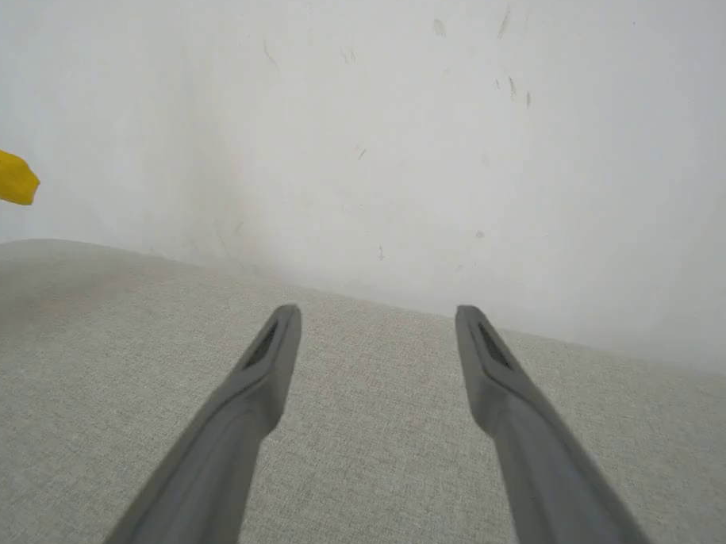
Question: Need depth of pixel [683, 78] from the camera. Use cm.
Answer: 32.6 cm

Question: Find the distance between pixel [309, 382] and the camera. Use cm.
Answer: 27.6 cm

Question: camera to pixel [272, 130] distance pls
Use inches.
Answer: 19.8 in

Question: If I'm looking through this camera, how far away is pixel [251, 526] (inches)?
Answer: 7.3 in

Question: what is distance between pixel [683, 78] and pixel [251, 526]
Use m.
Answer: 0.469 m

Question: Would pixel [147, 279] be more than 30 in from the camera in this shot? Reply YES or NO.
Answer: NO

